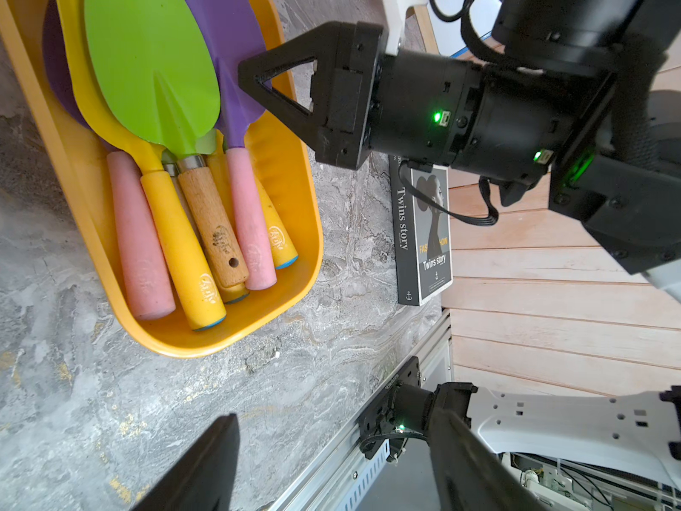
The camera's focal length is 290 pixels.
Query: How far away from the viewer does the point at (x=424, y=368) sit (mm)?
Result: 598
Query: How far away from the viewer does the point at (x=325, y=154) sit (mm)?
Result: 168
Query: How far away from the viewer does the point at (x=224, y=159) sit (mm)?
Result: 216
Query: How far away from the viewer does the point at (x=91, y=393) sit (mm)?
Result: 181
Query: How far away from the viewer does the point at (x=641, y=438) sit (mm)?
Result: 268
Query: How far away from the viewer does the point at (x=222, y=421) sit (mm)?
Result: 85
